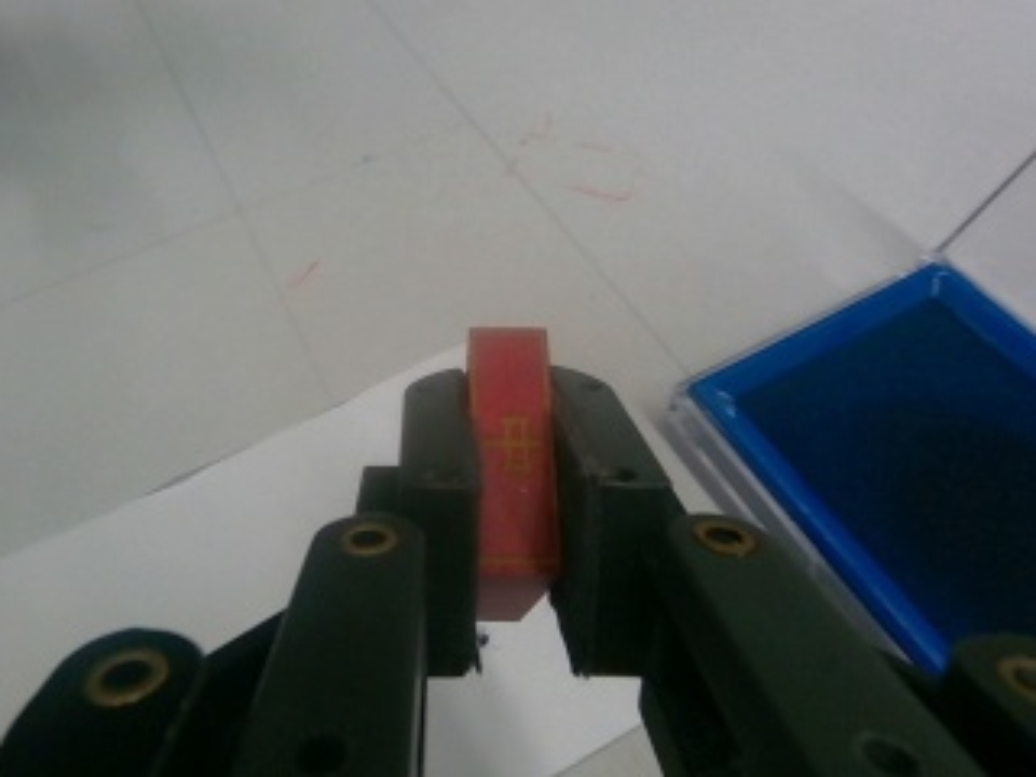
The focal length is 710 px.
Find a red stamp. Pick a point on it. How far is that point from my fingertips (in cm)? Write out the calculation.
Where the fingertips would meet: at (494, 428), depth ≈ 11.2 cm
Red stamp: at (516, 471), depth ≈ 9.0 cm
Ahead = object depth - fingertip depth = 9.0 - 11.2 = -2.2 cm
Right of the fingertips ≈ 0.1 cm
Down from the fingertips ≈ 0.4 cm
Straight-line distance = √(ahead² + right² + down²) = √((-2.2)² + 0.1² + 0.4²) = 2.2 cm
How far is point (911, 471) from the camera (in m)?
0.16
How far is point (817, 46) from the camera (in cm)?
27.0
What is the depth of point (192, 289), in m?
0.23
